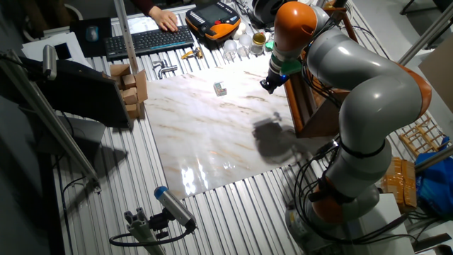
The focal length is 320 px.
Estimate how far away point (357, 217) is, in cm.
96.7
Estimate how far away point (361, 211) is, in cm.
96.5
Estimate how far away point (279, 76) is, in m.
1.193
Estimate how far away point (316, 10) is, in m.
1.002
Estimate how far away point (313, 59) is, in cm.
87.9
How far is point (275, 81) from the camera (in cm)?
124.4
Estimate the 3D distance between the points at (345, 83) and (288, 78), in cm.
44.0
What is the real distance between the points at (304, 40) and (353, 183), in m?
0.451
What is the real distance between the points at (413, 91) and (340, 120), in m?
0.167
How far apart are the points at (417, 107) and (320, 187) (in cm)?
36.8
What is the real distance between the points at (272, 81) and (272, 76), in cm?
4.8
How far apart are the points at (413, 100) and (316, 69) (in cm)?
25.9
